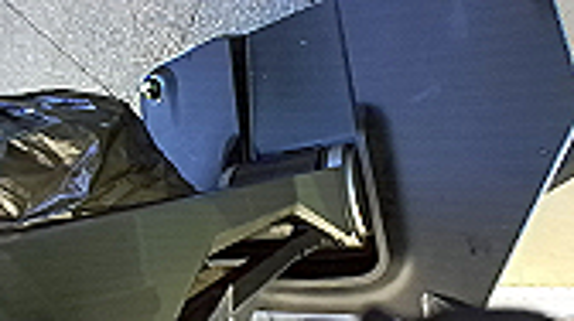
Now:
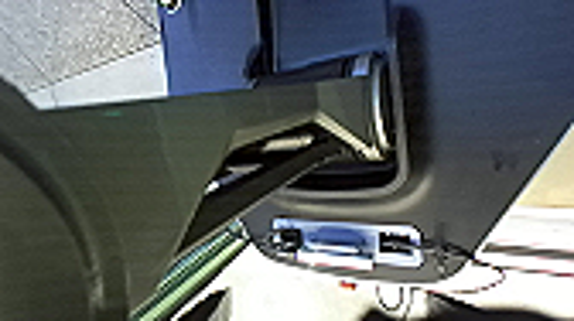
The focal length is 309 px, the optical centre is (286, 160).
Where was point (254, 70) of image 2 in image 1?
[233, 156]
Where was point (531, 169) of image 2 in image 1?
[504, 253]
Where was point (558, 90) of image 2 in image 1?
[513, 179]
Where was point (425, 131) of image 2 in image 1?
[399, 217]
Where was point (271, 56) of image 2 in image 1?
[248, 144]
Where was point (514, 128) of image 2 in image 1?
[480, 213]
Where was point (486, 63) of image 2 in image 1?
[446, 154]
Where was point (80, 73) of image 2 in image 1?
hidden
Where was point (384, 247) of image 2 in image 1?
out of view
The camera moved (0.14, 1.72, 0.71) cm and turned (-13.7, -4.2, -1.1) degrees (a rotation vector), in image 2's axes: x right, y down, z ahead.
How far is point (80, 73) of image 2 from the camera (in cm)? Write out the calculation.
In image 1: hidden, so can't triangulate
Estimated depth ~ 121.3 cm
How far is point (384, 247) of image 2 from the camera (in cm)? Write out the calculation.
In image 1: out of view, so can't triangulate
Estimated depth ~ 40.8 cm
